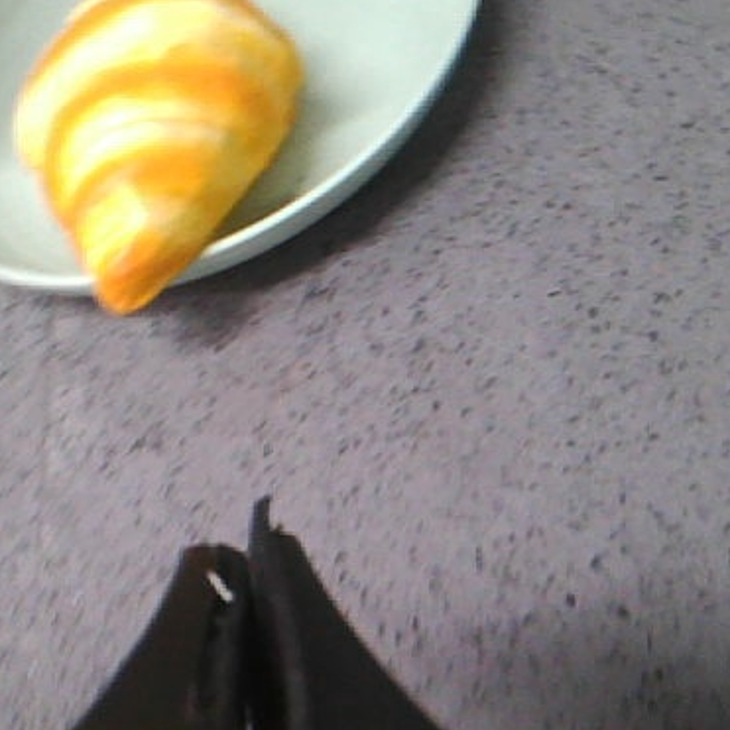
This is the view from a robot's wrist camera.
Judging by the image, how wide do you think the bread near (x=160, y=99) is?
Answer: 7.7cm
